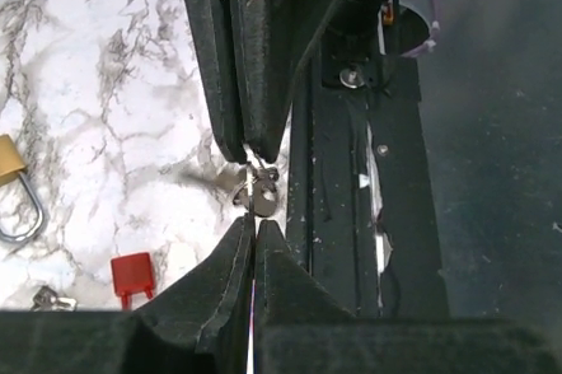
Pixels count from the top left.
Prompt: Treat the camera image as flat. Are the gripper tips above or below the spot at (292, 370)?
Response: above

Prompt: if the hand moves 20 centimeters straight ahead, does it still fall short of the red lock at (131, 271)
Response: no

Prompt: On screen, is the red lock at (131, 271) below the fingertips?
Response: yes

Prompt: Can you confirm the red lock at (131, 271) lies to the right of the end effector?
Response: no

